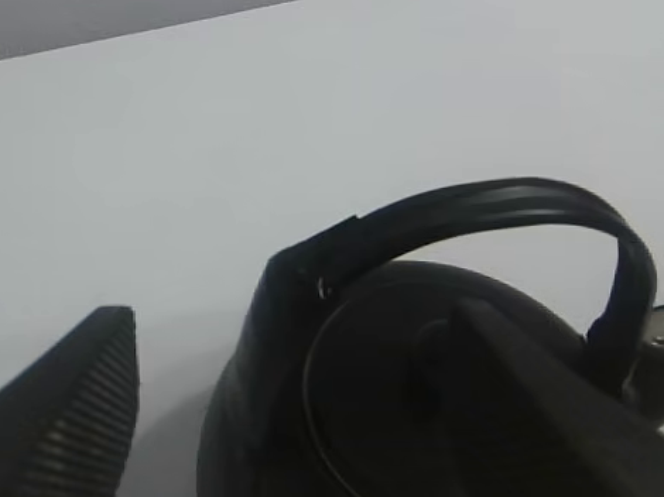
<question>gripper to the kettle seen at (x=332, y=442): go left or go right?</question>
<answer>Right</answer>
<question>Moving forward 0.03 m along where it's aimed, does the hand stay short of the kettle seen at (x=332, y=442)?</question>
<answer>Yep</answer>
